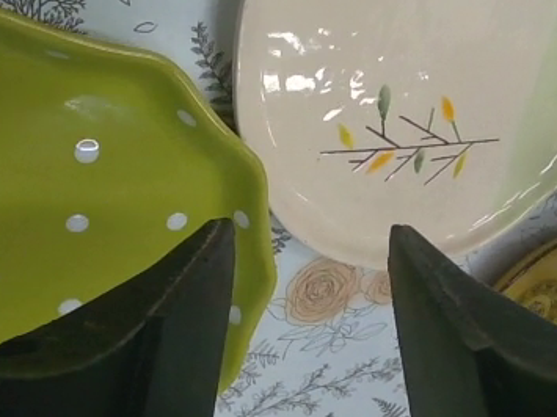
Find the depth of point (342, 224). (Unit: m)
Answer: 0.257 metres.
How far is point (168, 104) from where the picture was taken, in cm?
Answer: Around 18.8 centimetres.
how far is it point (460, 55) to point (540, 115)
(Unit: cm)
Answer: Estimated: 6.5 centimetres.
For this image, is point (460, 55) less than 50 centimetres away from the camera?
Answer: yes
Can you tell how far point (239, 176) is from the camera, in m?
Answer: Estimated at 0.208 metres.
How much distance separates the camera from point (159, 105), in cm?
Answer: I'd say 18.9 centimetres.
